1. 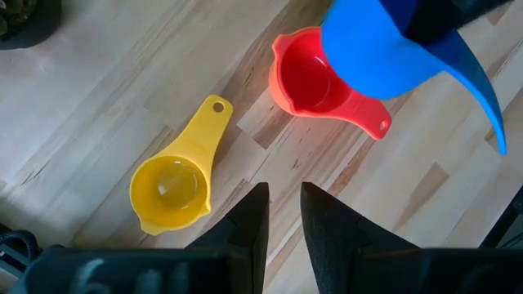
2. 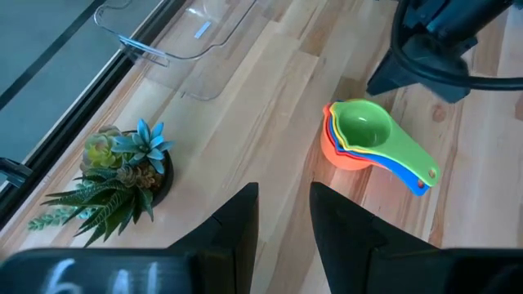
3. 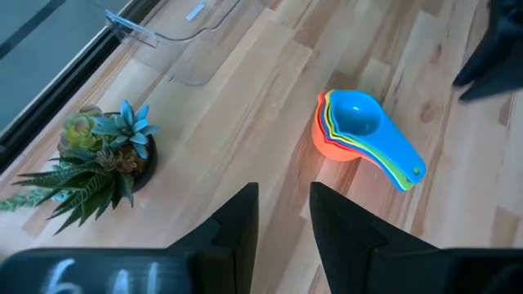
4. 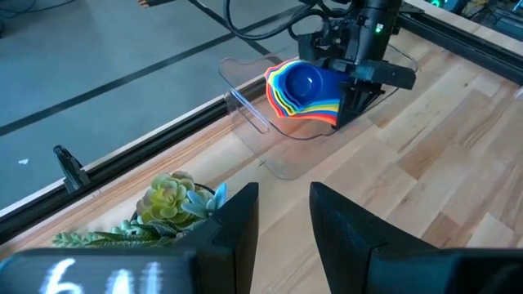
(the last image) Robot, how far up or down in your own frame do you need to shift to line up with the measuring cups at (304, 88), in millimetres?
up: 11 millimeters
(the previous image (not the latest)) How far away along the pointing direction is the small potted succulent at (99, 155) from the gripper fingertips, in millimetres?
128 millimeters
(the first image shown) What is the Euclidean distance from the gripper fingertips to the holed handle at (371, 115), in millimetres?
193 millimeters
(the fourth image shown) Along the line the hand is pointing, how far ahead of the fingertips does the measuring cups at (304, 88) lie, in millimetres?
263 millimeters
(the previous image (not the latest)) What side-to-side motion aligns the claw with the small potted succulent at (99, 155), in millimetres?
left: 161 millimeters
